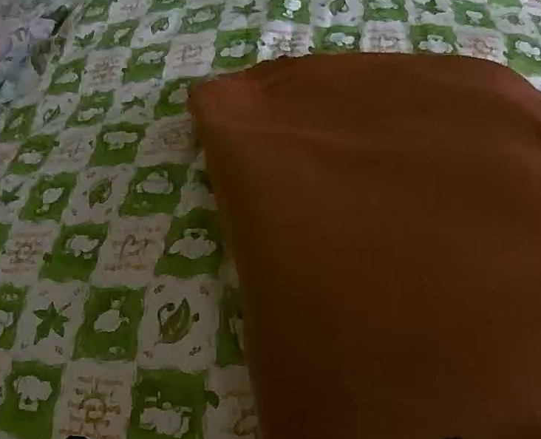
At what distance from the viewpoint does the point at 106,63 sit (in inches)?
14.82

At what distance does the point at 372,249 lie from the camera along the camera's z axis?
0.18m

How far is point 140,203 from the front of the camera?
27.8 centimetres

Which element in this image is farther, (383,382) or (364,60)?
(364,60)

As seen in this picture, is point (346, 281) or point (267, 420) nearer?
point (267, 420)

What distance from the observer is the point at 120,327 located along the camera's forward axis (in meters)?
0.22

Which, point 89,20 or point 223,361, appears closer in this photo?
point 223,361

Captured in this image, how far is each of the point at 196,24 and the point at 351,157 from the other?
0.771ft

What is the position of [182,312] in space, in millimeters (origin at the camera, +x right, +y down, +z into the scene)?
(-44, 46, 222)

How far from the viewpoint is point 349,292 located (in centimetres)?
17.2

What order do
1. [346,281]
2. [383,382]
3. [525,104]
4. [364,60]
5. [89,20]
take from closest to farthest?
[383,382] → [346,281] → [525,104] → [364,60] → [89,20]

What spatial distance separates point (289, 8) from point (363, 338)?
0.30 meters

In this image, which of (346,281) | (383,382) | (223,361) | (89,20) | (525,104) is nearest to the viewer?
(383,382)

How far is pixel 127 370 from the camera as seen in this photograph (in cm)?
20.5

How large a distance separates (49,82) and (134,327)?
28.4 centimetres

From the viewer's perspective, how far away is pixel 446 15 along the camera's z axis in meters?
0.35

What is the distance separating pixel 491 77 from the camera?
0.863 feet

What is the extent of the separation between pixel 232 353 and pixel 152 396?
0.04m

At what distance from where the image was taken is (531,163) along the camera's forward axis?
21.5 cm

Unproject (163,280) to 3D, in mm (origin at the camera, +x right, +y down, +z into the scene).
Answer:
(-57, 31, 237)

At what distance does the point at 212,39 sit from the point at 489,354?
12.50 inches

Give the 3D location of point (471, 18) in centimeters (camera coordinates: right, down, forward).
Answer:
(17.2, -18.4, 34.7)

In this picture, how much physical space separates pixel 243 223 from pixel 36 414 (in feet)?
0.46
